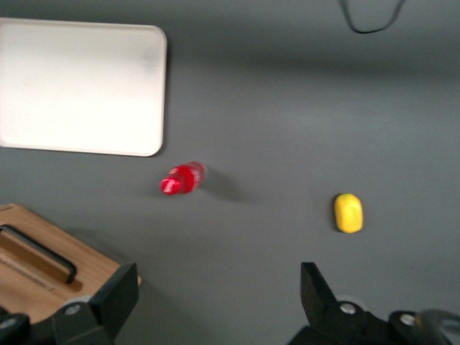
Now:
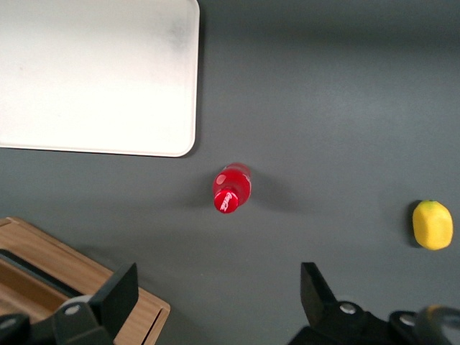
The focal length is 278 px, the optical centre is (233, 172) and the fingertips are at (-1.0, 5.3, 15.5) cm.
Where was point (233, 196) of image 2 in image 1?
[177, 183]
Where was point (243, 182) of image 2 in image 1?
[189, 173]
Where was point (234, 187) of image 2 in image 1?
[180, 177]
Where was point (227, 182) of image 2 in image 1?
[177, 173]
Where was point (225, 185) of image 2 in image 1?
[174, 175]
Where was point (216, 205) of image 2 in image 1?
[161, 189]
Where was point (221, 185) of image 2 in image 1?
[171, 175]
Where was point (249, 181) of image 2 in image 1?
[196, 174]
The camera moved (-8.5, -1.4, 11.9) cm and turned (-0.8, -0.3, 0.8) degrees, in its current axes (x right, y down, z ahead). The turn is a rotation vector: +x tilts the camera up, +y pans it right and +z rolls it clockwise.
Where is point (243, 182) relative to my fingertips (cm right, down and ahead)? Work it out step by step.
Same point in image 1: (189, 173)
Lens distortion: small
Corrected for the turn = (189, 173) rotated by (0.8, 0.3, -0.8) degrees = (190, 170)
Shift in x = 190 − 243 = -53 px
Pixels from centre = 190 − 233 = -43 px
Depth = (focal length × move right − pixels from centre × move ahead) ÷ shift = (278 × (-8.5) − (-43) × 11.9) ÷ (-53) = (-2363 − (-511.7)) ÷ (-53) = -1851.3 ÷ (-53) = 34.9 cm
Right of the camera = (x − centre x) × depth ÷ focal length = (243 − 233) × 34.9 ÷ 278 = 1.3 cm
Down from the camera = (y − centre y) × depth ÷ focal length = (182 − 172) × 34.9 ÷ 278 = 1.3 cm
Offset = (right, down, depth) − fingertips = (1.3, 1.3, 34.9) − (-1.0, 5.3, 15.5) = (2.3, -4.0, 19.4) cm
If I closed now, would that point be between the fingertips? no
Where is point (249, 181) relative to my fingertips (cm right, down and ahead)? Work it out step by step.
Same point in image 1: (196, 174)
Lens distortion: small
Corrected for the turn = (196, 174) rotated by (0.8, 0.3, -0.8) degrees = (197, 171)
Shift in x = 197 − 249 = -52 px
Pixels from centre = 197 − 233 = -36 px
Depth = (focal length × move right − pixels from centre × move ahead) ÷ shift = (278 × (-8.5) − (-36) × 11.9) ÷ (-52) = (-2363 − (-428.4)) ÷ (-52) = -1934.6 ÷ (-52) = 37.2 cm
Right of the camera = (x − centre x) × depth ÷ focal length = (249 − 233) × 37.2 ÷ 278 = 2.1 cm
Down from the camera = (y − centre y) × depth ÷ focal length = (181 − 172) × 37.2 ÷ 278 = 1.2 cm
Offset = (right, down, depth) − fingertips = (2.1, 1.2, 37.2) − (-1.0, 5.3, 15.5) = (3.1, -4.1, 21.7) cm
If I closed now, would that point be between the fingertips? no
